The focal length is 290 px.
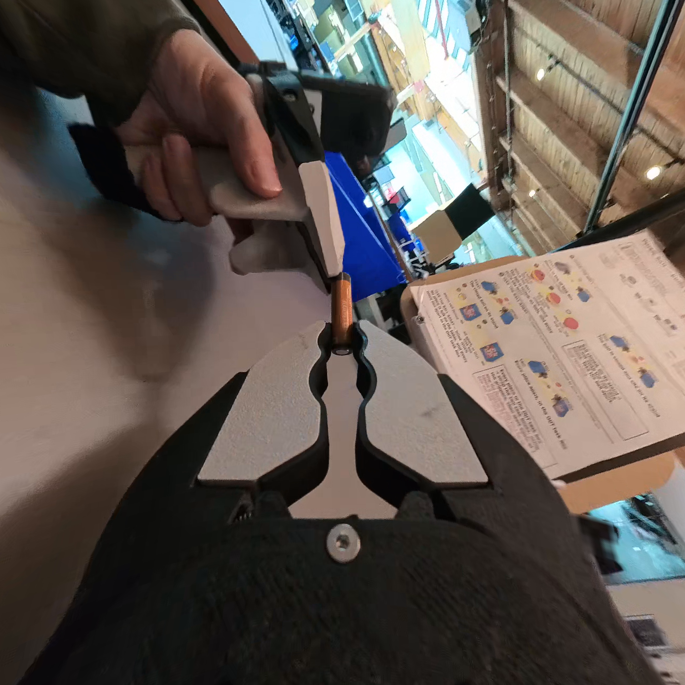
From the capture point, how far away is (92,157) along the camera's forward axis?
162 mm

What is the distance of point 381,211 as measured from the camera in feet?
7.119

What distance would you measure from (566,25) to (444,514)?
5.435m

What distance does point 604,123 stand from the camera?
12.059ft

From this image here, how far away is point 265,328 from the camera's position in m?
0.264

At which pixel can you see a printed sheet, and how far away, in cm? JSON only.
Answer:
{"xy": [556, 351], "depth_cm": 38.6}

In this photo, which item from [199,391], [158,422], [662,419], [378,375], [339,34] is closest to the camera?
[378,375]

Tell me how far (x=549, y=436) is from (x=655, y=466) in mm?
116

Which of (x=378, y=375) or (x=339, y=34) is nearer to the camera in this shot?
(x=378, y=375)

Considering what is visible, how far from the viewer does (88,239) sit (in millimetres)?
158

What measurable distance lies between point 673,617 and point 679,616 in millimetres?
84

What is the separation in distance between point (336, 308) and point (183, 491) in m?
0.095

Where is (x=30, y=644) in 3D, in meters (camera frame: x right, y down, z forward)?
(-0.095, 0.092, 0.087)

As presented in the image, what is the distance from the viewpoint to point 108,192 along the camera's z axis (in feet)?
0.555

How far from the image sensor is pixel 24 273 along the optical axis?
12.6 centimetres

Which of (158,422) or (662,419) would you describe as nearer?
(158,422)

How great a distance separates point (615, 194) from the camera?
3744 millimetres

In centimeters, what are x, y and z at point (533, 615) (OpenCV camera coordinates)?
(2.8, 4.0, 4.2)
